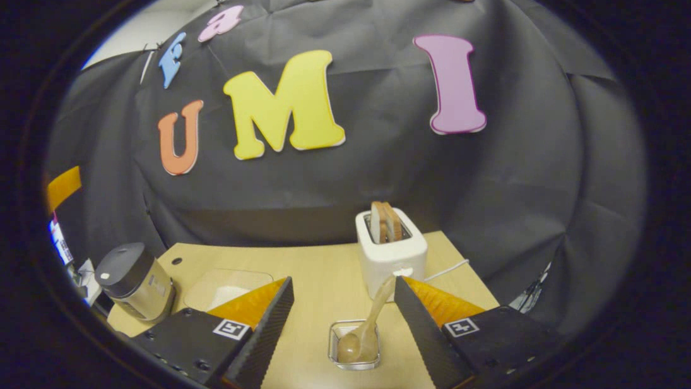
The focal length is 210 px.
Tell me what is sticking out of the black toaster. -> The toaster is white, and slices of bread are sticking out.
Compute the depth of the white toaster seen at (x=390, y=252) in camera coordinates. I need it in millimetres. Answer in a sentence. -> Along the camera's viewing axis, the white toaster seen at (x=390, y=252) is 341 mm out.
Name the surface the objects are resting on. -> They are on a light wooden table.
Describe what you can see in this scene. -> A two-jawed gripper reaches over a light wooden table that holds a white toaster with bread in it, a small metal container with a spoon-like utensil, and a dark-lidded canister. Behind the table hangs a black cloth with large colourful letters on it.
